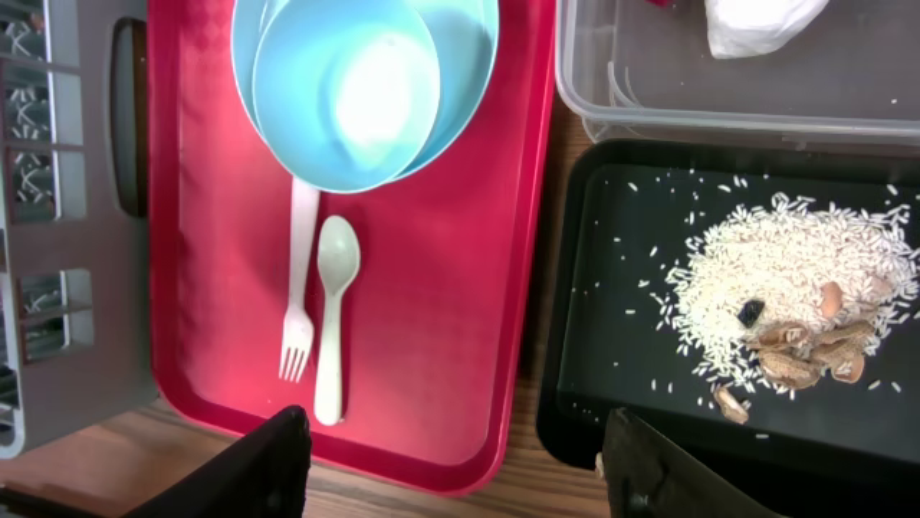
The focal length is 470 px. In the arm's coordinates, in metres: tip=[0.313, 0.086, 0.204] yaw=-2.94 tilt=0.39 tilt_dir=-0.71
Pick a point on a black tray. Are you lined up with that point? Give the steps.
Black tray: pixel (835, 461)
Going straight down, the gripper lands at: (539, 274)
Error right in the image ≈ 0.172 m
Error up in the image ≈ -0.099 m
Image right, in the arm's axes = (cos(yaw), sin(yaw)) = (cos(-2.94), sin(-2.94)) = (-0.980, -0.200)
Image up, in the arm's axes = (-sin(yaw), cos(yaw)) = (0.200, -0.980)
Move = error right · image right + error up · image up = 0.172 · (-0.980, -0.200) + (-0.099) · (0.200, -0.980) = (-0.188, 0.063) m
Goal = tip + move = (0.313, 0.086) + (-0.188, 0.063) = (0.125, 0.149) m
Length of the move = √((-0.188)² + 0.063²) = 0.198 m
Lined up (within 0.02 m)? 0.198 ≥ 0.02, so no
